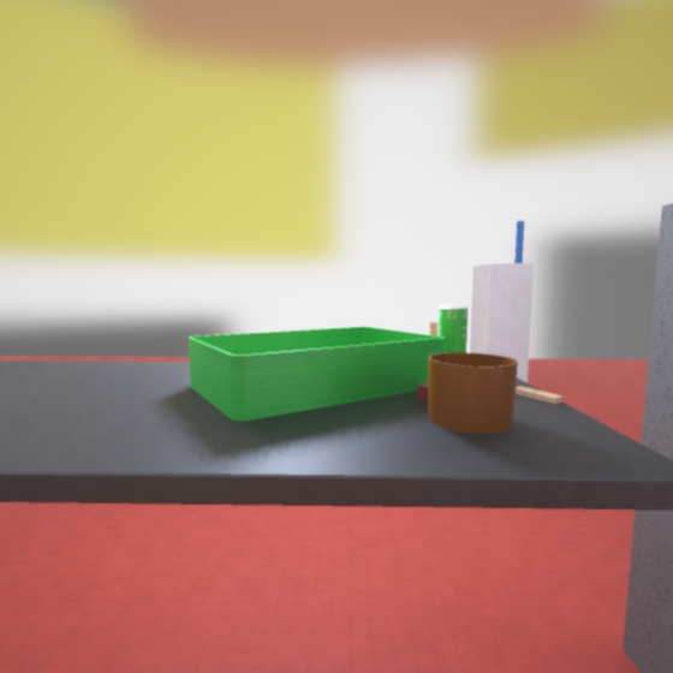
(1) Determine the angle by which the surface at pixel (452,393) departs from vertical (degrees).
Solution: 1
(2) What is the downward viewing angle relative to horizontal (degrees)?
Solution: 7
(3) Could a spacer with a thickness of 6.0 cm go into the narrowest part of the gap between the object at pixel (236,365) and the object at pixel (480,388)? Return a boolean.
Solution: true
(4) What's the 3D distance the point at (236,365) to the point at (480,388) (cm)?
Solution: 29.3
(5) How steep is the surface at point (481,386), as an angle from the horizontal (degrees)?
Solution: 89
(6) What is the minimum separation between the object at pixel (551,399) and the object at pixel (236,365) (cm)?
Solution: 11.0
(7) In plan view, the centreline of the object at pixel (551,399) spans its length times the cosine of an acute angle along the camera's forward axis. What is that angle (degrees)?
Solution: 29
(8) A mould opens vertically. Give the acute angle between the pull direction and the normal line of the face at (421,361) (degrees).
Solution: 90
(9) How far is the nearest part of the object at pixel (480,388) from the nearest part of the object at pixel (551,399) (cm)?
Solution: 11.2
